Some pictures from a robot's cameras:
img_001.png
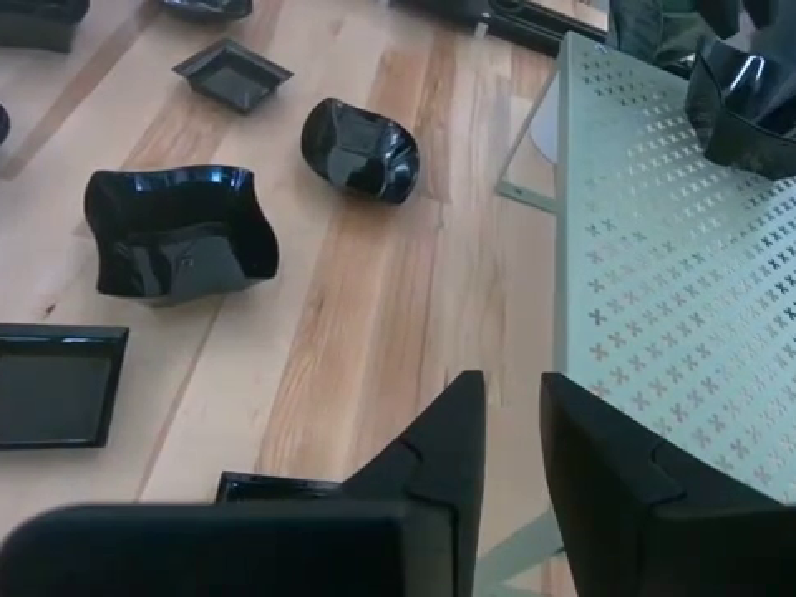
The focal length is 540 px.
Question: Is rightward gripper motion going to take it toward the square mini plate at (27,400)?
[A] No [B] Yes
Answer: A

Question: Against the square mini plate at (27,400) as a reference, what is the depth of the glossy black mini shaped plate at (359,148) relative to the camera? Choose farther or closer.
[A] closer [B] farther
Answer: B

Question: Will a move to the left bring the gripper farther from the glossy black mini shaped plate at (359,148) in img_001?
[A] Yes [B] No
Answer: B

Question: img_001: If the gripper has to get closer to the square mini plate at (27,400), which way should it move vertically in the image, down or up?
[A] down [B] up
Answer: A

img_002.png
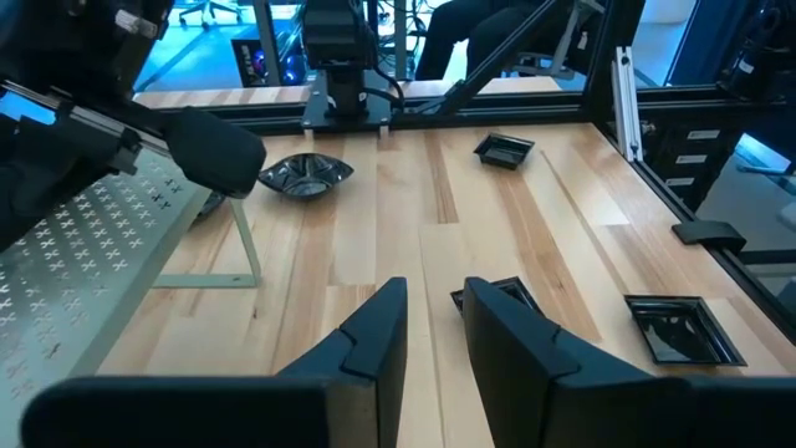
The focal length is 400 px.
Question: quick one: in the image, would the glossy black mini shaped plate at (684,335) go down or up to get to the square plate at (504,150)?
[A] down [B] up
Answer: B

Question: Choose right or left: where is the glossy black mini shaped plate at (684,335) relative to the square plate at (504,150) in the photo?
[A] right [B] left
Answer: A

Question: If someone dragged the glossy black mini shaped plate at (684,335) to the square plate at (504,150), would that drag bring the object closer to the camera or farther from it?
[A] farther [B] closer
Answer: A

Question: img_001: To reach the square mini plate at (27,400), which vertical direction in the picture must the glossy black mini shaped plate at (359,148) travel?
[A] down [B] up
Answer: A

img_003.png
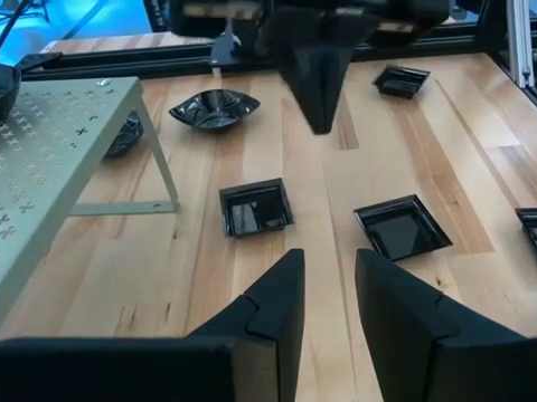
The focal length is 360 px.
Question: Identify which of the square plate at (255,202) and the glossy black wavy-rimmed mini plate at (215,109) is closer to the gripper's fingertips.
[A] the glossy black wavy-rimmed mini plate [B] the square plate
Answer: B

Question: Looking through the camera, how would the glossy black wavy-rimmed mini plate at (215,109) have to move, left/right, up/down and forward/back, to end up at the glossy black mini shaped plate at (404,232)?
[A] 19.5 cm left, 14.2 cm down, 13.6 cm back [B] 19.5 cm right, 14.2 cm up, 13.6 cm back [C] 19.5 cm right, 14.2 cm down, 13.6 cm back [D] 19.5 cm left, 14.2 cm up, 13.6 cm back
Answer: C

